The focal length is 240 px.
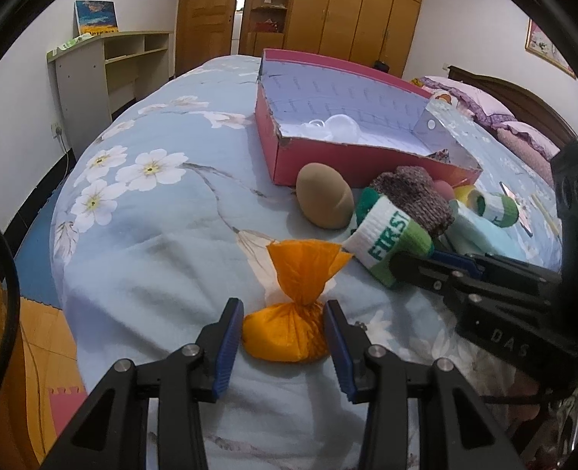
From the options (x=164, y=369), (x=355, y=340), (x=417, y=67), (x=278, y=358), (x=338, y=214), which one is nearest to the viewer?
(x=164, y=369)

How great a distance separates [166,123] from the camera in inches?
9.34

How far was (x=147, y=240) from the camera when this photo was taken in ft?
0.46

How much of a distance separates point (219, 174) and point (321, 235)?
99 mm

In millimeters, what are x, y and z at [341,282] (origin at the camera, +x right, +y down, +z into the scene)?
(34, 31, 149)

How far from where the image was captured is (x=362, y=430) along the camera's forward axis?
0.08 meters

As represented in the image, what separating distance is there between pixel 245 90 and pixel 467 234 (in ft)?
1.34

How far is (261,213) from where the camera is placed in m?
0.17

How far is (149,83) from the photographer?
5.012 ft

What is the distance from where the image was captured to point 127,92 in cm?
140.4

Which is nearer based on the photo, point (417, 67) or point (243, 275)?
point (243, 275)

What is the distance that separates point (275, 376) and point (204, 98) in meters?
0.38

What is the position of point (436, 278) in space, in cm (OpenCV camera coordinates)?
(8.4, 2.4, 11.3)

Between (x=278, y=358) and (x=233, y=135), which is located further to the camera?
(x=233, y=135)

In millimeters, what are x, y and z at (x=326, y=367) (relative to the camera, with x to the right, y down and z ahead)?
(20, 70, 110)

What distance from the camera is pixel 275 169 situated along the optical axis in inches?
7.25

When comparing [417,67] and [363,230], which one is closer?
[363,230]

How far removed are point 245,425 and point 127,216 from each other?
0.522 feet

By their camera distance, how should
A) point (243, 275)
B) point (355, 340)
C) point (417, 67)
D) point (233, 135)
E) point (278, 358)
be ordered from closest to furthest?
point (355, 340) → point (278, 358) → point (243, 275) → point (233, 135) → point (417, 67)

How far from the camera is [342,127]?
0.23 meters

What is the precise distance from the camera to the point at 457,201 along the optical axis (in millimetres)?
171

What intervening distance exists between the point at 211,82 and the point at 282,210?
416 millimetres

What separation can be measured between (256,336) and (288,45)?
305.7 centimetres
